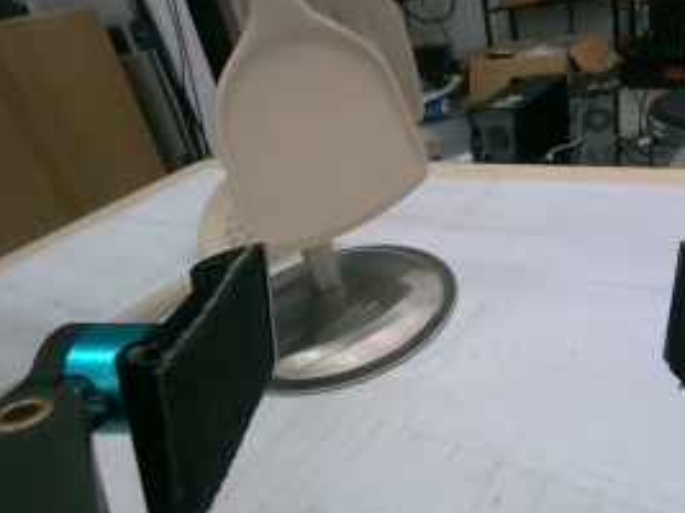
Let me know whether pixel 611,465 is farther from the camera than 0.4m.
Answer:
No
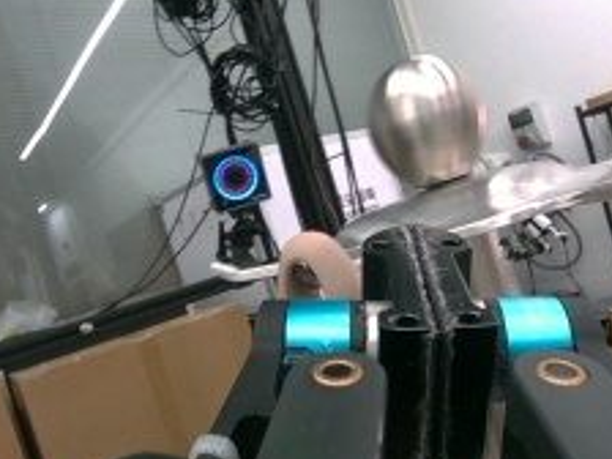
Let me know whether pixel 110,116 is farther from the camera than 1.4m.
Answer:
Yes
